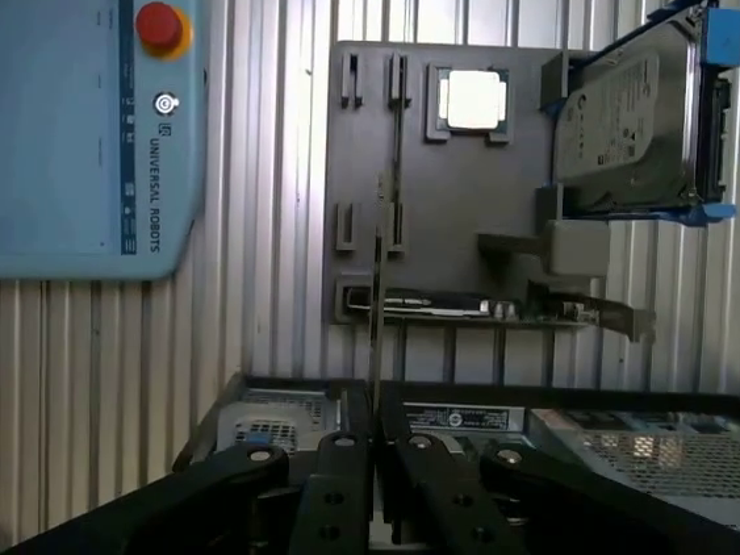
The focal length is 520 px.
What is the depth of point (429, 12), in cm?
39.7
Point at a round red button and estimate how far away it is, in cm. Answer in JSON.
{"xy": [157, 20], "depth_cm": 33.7}
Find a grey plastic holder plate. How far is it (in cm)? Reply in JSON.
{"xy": [467, 184], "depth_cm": 39.5}
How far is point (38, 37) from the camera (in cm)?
36.4
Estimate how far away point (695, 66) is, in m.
0.25
